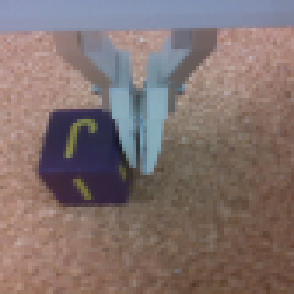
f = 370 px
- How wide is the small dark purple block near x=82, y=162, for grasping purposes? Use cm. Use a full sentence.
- Side to side, the width of the small dark purple block near x=82, y=162 is about 3.5 centimeters.
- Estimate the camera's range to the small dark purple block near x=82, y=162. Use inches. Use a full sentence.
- The small dark purple block near x=82, y=162 lies at roughly 6.4 inches from the camera.
